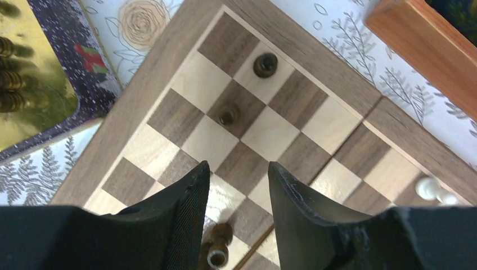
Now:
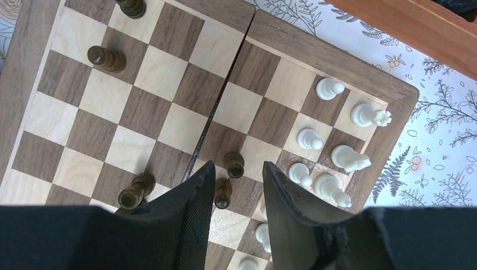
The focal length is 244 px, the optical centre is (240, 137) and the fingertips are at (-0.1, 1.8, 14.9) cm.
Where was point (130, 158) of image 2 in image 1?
[216, 207]
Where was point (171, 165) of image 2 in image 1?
[254, 223]
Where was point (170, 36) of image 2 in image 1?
[290, 103]
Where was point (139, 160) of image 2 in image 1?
[223, 211]
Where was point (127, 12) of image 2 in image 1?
[256, 69]
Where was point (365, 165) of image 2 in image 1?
out of view
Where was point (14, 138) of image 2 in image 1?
[112, 161]
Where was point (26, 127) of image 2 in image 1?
[126, 154]
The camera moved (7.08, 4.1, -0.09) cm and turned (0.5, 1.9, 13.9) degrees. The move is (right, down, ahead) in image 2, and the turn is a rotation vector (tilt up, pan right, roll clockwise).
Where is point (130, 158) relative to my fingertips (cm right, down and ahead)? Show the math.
Match in image 1: (216, 207)
Lens distortion: small
Corrected for the turn = (216, 207) rotated by (-0.5, -1.9, -13.9) degrees = (226, 214)
Parallax in x = 226 - 130 = 96 px
Pixels from centre = 226 - 240 = -14 px
Depth = (focal length * move right - pixels from centre * move ahead) / parallax = (244 * 7.08 - (-14) * (-0.09)) / 96 = (1727.52 - 1.26) / 96 = 1726.26 / 96 = 18.0 cm
Right of the camera = (x - centre x) * depth / focal length = (130 - 240) * 18.0 / 244 = -8.1 cm
Down from the camera = (y - centre y) * depth / focal length = (158 - 137) * 18.0 / 244 = 1.5 cm
From the fingertips = (right, down, depth) - fingertips = (-8.1, 1.5, 18.0) - (-0.1, 1.8, 14.9) = (-8.0, -0.3, 3.1) cm
Between the fingers? no
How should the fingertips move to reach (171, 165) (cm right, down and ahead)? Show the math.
Match in image 1: (254, 223)
Lens distortion: small
Corrected for the turn = (254, 223) rotated by (-0.5, -1.9, -13.9) degrees = (267, 220)
Parallax in x = 267 - 171 = 96 px
Pixels from centre = 267 - 240 = 27 px
Depth = (focal length * move right - pixels from centre * move ahead) / parallax = (244 * 7.08 - 27 * (-0.09)) / 96 = (1727.52 - (-2.43)) / 96 = 1729.95 / 96 = 18.0 cm
Right of the camera = (x - centre x) * depth / focal length = (171 - 240) * 18.0 / 244 = -5.1 cm
Down from the camera = (y - centre y) * depth / focal length = (165 - 137) * 18.0 / 244 = 2.1 cm
From the fingertips = (right, down, depth) - fingertips = (-5.1, 2.1, 18.0) - (-0.1, 1.8, 14.9) = (-5.0, 0.3, 3.1) cm
Between the fingers? no
